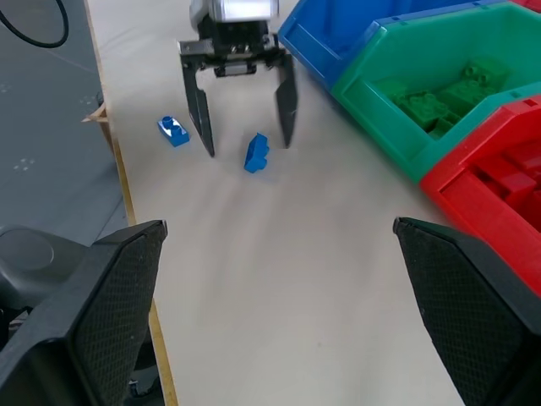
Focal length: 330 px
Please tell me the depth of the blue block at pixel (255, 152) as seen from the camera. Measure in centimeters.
~26.4 cm.
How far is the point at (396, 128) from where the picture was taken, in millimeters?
~245 mm.
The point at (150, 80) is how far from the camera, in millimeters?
~356 mm.
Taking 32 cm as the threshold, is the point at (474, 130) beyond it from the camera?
No.
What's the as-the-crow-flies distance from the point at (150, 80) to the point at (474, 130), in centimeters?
~30.7 cm.
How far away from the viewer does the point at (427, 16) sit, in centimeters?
~27.6 cm.
